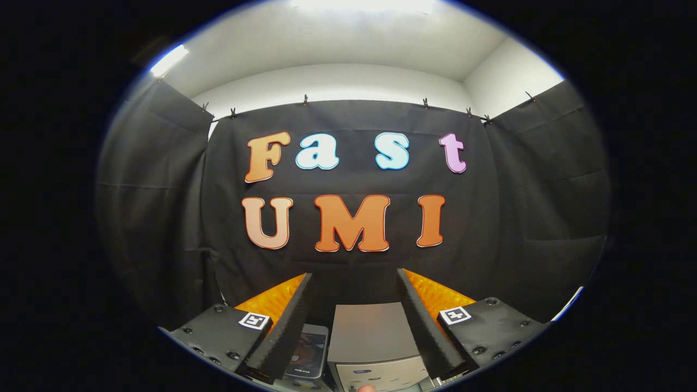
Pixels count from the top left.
The range from the camera to the small grey washing machine seen at (x=370, y=329) is 42 centimetres.
Seen from the camera, the spot at pixel (x=314, y=245) lies at a depth of 88 centimetres.
The spot at pixel (x=444, y=124) and the small grey washing machine seen at (x=370, y=329) sit about 152 centimetres from each other.
Looking through the camera, the spot at pixel (x=302, y=198) is about 91 centimetres away.
As for the spot at pixel (x=404, y=331) and the spot at pixel (x=444, y=124), the farther away is the spot at pixel (x=444, y=124).
In this image, the depth of the spot at pixel (x=347, y=127) is roughly 102 centimetres.
